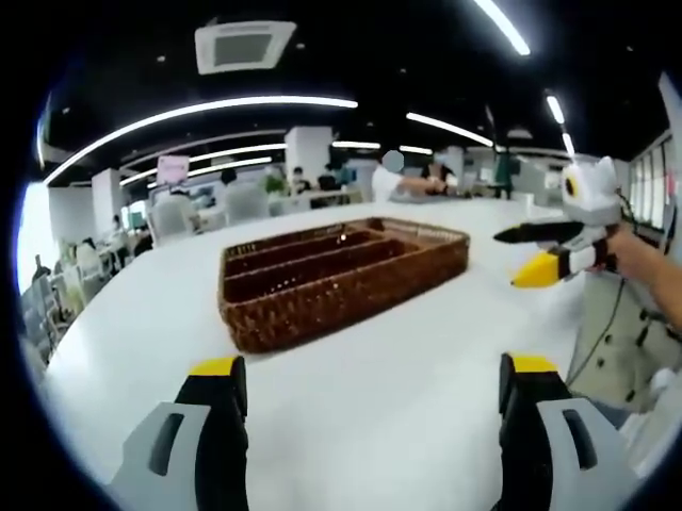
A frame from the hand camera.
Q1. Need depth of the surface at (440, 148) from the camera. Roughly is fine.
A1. About 418cm.

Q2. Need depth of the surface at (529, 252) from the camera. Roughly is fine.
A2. About 38cm.

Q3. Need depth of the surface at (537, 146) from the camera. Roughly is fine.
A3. About 305cm.

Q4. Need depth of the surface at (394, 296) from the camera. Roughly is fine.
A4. About 25cm.

